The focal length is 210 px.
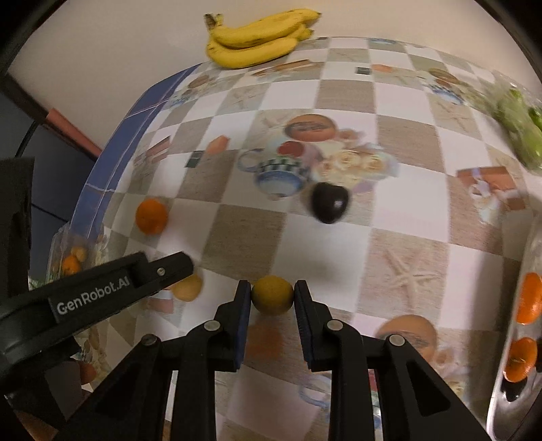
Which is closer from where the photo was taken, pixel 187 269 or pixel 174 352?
pixel 174 352

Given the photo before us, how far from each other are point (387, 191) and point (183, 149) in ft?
0.784

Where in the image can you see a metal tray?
[509, 328]

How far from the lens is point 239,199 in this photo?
0.598ft

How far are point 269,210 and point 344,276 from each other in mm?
79

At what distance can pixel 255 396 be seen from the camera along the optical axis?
12.2cm

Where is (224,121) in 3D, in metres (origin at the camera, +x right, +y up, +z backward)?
(-0.057, 0.138, -0.228)

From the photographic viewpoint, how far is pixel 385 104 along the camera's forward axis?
163 millimetres

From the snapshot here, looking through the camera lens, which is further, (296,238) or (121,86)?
(121,86)

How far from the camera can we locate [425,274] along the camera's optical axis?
11.3cm

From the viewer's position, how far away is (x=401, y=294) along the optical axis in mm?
116

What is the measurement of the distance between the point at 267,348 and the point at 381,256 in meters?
0.104

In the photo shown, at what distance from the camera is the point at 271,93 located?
21.9cm

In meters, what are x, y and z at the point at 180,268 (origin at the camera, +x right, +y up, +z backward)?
(-0.062, -0.024, -0.134)

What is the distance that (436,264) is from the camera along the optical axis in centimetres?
11.2

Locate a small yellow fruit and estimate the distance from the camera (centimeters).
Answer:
[272,294], 11.3 centimeters

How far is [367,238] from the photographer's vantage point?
136 millimetres

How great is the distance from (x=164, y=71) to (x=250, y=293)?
2.093ft

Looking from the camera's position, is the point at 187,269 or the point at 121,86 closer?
the point at 187,269
